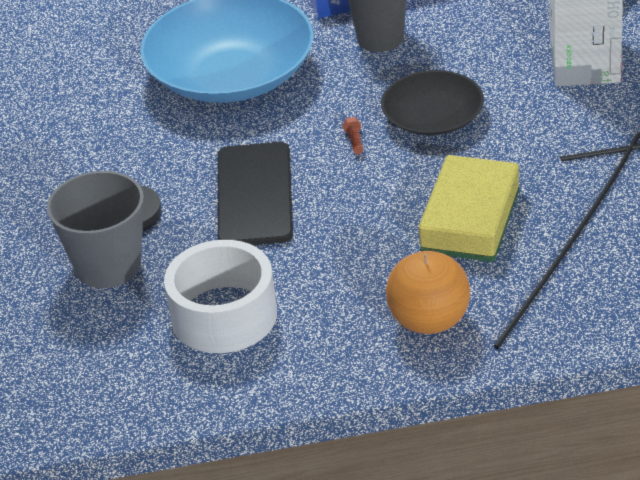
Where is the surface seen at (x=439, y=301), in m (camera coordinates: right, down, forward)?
(0.100, 0.051, 1.664)

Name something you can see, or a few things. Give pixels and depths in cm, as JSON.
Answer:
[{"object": "bolt", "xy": [353, 133], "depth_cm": 190.8}, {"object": "phone", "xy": [255, 193], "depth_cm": 185.8}]

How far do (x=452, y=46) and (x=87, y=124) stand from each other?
377 mm

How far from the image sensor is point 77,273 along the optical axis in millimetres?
1789

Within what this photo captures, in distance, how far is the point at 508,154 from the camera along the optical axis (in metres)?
1.88

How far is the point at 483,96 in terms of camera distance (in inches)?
75.71

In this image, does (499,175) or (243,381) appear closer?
(243,381)

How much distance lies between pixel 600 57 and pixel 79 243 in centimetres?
55.0

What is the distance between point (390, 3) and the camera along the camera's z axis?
6.507 ft

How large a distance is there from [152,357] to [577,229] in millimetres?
398

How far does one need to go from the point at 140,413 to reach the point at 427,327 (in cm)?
25.1

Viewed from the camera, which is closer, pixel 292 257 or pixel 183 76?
pixel 292 257

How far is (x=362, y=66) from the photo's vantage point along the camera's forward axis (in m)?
2.01

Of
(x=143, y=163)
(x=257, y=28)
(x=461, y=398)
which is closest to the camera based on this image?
(x=461, y=398)

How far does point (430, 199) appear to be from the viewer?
179.4 centimetres

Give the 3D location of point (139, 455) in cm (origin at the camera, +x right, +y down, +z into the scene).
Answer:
(-14.8, 17.7, 163.7)

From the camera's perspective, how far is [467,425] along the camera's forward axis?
2562mm

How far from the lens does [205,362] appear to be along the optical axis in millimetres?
1704
